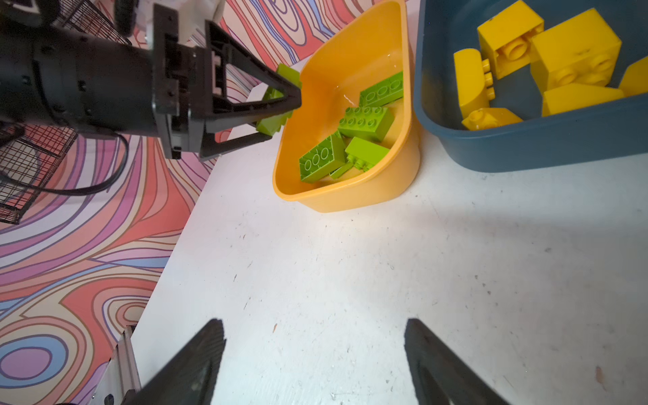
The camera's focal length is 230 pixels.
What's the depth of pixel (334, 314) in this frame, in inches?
8.8in

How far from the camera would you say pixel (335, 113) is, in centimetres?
35.4cm

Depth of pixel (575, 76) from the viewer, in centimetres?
15.2cm

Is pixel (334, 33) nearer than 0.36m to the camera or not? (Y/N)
N

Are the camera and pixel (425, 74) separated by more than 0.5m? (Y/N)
N

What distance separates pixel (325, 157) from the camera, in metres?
0.277m

